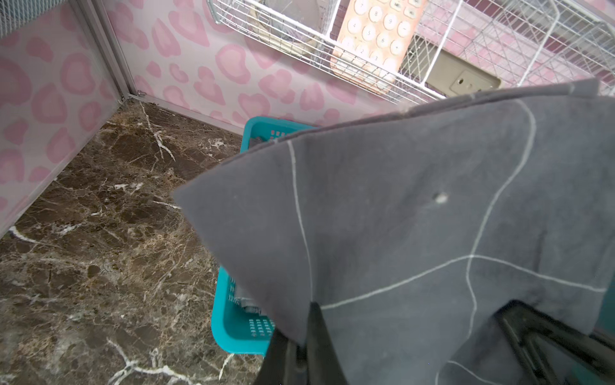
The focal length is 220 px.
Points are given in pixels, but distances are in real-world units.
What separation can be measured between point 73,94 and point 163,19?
8.96 inches

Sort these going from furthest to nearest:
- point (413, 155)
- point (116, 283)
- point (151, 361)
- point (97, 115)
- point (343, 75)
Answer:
point (97, 115) → point (116, 283) → point (151, 361) → point (343, 75) → point (413, 155)

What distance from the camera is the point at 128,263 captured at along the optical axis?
1.111 ft

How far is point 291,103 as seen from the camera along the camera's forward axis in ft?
1.48

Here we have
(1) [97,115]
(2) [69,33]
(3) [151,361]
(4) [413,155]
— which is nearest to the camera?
(4) [413,155]

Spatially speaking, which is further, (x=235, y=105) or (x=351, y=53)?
(x=235, y=105)

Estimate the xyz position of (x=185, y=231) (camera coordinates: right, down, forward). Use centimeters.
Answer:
(-20.5, 6.6, 38.2)

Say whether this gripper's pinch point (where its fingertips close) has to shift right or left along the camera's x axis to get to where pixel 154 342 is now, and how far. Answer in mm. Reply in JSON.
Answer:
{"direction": "left", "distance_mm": 207}

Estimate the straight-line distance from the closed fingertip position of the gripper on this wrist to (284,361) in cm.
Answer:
3.3

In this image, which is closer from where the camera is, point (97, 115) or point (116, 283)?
point (116, 283)

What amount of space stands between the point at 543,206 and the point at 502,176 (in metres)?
0.03

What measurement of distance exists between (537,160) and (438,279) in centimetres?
6.3

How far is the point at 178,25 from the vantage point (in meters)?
0.37

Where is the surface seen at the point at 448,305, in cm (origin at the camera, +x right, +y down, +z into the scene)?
(7.9, 5.7, 11.5)

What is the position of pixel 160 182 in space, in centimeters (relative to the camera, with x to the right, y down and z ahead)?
(-26.7, -1.7, 41.0)

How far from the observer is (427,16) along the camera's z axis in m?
0.30

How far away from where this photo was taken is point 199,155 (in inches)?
18.05

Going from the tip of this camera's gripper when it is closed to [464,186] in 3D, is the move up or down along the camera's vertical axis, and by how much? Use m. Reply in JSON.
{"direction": "up", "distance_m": 0.053}

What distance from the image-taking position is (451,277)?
109mm

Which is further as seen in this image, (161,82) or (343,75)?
(161,82)

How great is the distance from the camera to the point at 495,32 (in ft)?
1.00

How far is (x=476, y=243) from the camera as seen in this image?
0.333ft

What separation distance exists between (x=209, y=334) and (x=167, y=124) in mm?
405

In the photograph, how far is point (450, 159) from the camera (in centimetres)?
8.1

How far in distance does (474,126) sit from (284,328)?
0.10 metres

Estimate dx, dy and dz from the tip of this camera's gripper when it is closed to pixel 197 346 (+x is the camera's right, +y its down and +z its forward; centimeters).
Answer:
(-15.3, 16.1, 22.0)

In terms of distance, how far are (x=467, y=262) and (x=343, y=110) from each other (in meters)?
0.39
